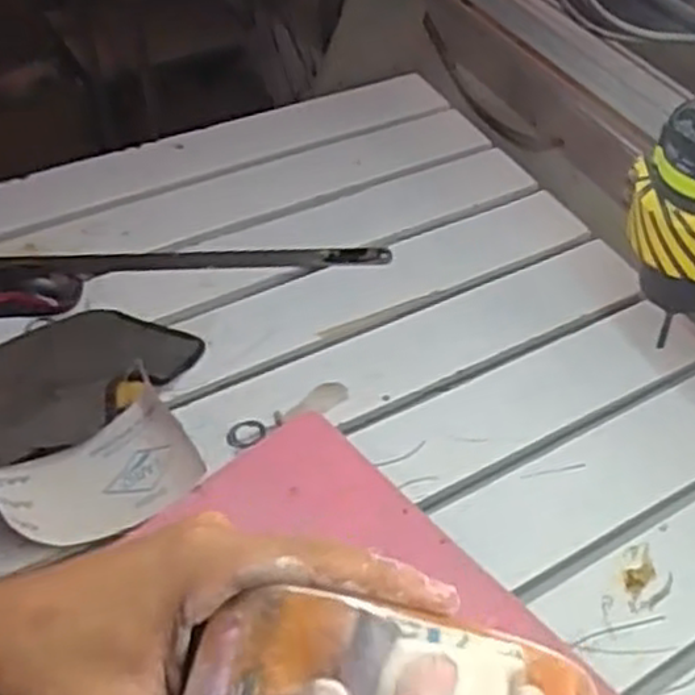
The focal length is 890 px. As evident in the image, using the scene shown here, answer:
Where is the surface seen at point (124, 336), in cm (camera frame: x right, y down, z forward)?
(-20.3, -1.4, 87.9)

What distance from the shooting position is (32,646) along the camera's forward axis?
30.9cm

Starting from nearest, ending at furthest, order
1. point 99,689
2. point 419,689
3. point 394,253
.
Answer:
point 419,689
point 99,689
point 394,253

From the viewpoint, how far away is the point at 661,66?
3.004ft

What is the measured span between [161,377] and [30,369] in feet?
0.357

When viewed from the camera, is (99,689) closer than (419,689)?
No

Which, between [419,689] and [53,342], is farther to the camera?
[53,342]

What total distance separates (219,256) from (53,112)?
1239mm

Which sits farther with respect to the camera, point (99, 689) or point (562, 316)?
point (562, 316)

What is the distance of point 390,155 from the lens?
1.080 metres

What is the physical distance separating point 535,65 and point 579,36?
3.83 inches

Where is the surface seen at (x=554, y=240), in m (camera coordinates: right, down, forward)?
(0.229, -0.118, 0.959)

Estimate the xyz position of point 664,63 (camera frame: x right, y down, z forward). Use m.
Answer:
(0.347, -0.312, 0.915)

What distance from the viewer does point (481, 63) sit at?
3.921 ft

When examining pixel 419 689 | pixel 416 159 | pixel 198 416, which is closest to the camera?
pixel 419 689

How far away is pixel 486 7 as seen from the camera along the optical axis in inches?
43.22

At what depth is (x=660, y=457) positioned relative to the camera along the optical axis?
0.767 m

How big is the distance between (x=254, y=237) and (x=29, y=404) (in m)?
0.287

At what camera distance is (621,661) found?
0.654 meters

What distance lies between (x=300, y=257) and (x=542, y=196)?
0.291 metres

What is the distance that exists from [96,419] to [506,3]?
2.268 ft

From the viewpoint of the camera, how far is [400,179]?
1050 millimetres

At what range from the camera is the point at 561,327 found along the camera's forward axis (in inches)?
34.49
